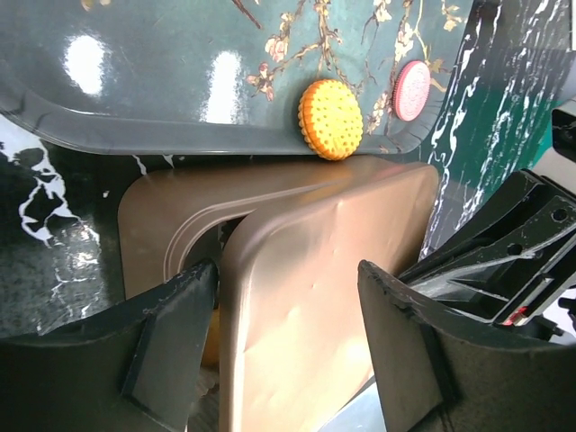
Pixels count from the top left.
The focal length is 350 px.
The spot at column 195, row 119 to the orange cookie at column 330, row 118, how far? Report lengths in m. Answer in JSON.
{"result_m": 0.077}
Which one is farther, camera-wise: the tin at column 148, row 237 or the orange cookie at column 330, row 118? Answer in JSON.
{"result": "orange cookie"}
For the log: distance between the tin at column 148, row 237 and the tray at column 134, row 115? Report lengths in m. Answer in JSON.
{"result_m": 0.053}
